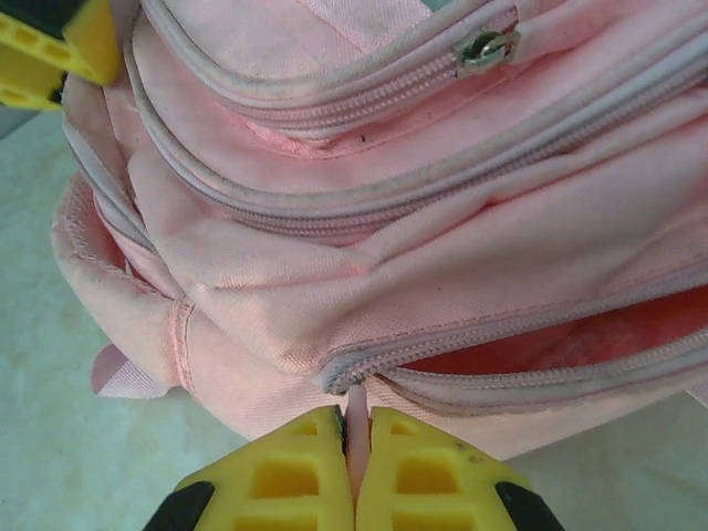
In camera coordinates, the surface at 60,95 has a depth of 8.7in.
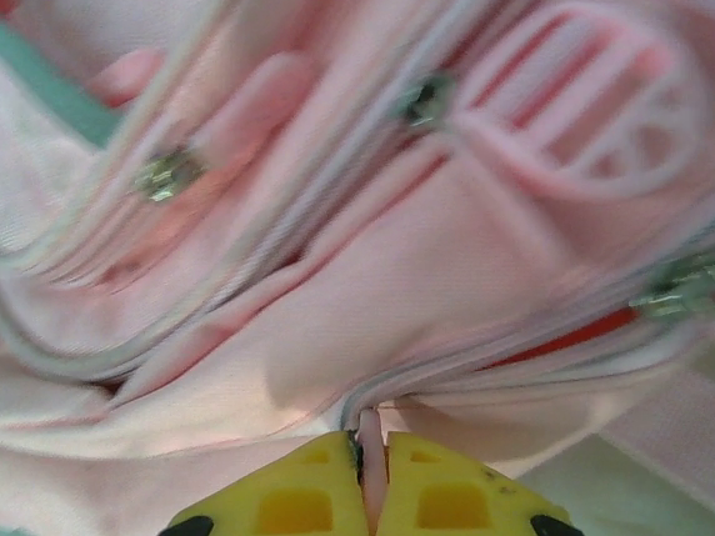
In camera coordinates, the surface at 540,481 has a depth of 5.3in.
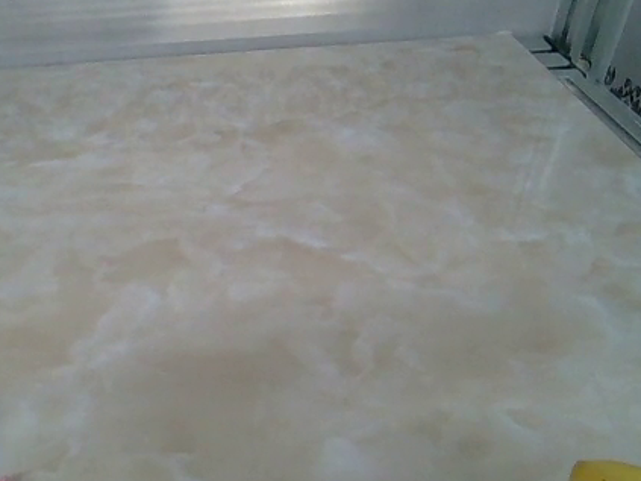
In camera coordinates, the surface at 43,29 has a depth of 16.8in.
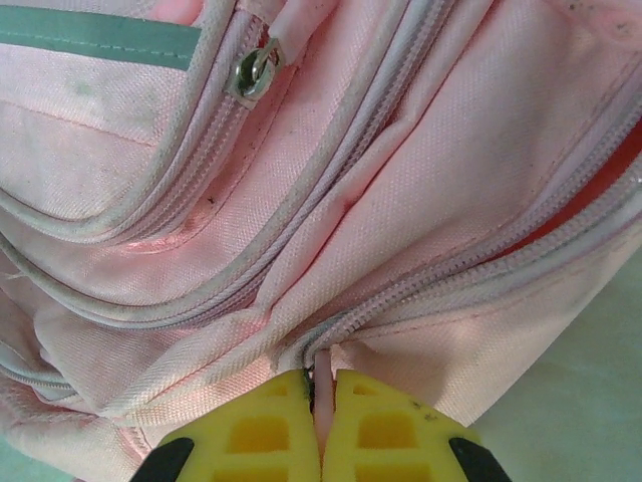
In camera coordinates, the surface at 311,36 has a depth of 3.5in.
